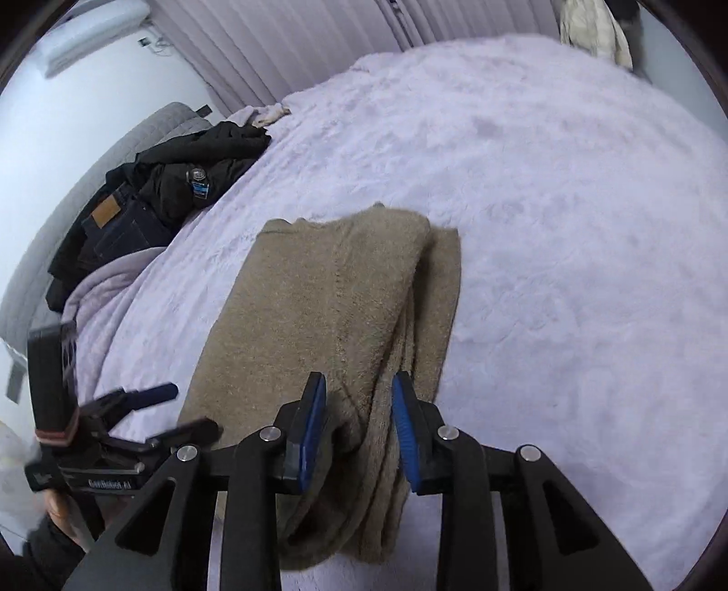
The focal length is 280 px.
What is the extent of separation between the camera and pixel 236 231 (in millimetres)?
421

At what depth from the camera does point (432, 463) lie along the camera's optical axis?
0.070m

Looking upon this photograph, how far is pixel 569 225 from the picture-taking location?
0.161 meters

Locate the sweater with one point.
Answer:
[328, 309]

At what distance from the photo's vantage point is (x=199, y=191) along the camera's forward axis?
0.564 m

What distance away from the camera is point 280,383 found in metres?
0.188

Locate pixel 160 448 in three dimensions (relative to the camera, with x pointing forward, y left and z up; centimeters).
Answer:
(12.4, 11.9, -8.3)

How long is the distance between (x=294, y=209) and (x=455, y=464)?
0.368 meters

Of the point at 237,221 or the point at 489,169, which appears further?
the point at 237,221

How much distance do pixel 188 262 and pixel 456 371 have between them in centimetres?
52.6

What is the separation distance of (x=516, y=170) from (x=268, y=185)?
0.404m

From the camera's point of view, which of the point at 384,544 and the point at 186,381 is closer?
the point at 384,544

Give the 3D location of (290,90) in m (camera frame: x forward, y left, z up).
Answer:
(1.387, 0.431, 1.456)

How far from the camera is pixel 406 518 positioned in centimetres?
11.7

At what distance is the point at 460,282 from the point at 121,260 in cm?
82.4

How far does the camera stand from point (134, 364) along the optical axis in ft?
1.225

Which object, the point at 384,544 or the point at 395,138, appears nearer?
the point at 384,544

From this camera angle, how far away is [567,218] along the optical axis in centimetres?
16.4
